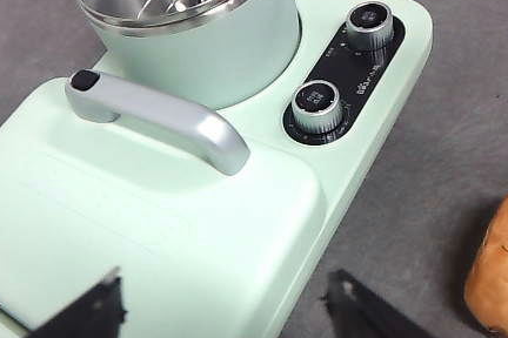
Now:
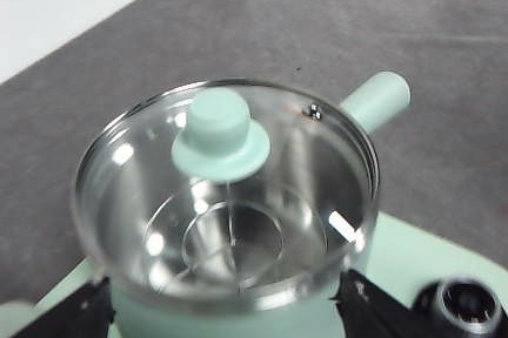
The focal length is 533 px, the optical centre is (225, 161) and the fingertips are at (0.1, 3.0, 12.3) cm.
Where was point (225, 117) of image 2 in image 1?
out of view
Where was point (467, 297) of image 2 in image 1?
[368, 13]
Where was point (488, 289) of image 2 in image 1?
[383, 4]
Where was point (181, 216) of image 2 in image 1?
[164, 6]
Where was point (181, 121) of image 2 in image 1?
out of view
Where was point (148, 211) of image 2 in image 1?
[139, 3]
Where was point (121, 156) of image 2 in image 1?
out of view
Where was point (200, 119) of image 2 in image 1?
out of view
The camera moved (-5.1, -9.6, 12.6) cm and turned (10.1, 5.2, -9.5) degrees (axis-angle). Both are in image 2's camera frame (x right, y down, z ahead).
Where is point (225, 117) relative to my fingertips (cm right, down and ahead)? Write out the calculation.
Match in image 1: out of view, so can't triangulate
Estimated depth ≈ 24.8 cm
Right of the camera = (x − centre x) × depth ÷ focal length = (225 − 225) × 24.8 ÷ 533 = 0.0 cm
Down from the camera = (y − centre y) × depth ÷ focal length = (117 − 161) × 24.8 ÷ 533 = -2.0 cm
Offset = (right, down, depth) − fingertips = (0.0, -2.0, 24.8) − (0.1, 3.0, 12.3) = (-0.1, -5.0, 12.5) cm
Would the fingertips close on that exact spot? no
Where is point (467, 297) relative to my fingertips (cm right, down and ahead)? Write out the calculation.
Match in image 1: (368, 13)
Lens distortion: small
With the camera's turn undone = (368, 13) rotated by (-10.1, -5.2, 9.5) degrees = (328, 132)
Parallax in y = 132 − 297 = -165 px
Pixels from centre = 132 − 161 = -29 px
Depth = (focal length × move down − pixels from centre × move ahead) ÷ parallax = (533 × (-9.6) − (-29) × 12.6) ÷ (-165) = (-5116.8 − (-365.4)) ÷ (-165) = -4751.4 ÷ (-165) = 28.8 cm
Right of the camera = (x − centre x) × depth ÷ focal length = (467 − 225) × 28.8 ÷ 533 = 13.1 cm
Down from the camera = (y − centre y) × depth ÷ focal length = (297 − 161) × 28.8 ÷ 533 = 7.3 cm
Offset = (right, down, depth) − fingertips = (13.1, 7.3, 28.8) − (0.1, 3.0, 12.3) = (13.0, 4.3, 16.5) cm
Would the fingertips close on that exact spot? no
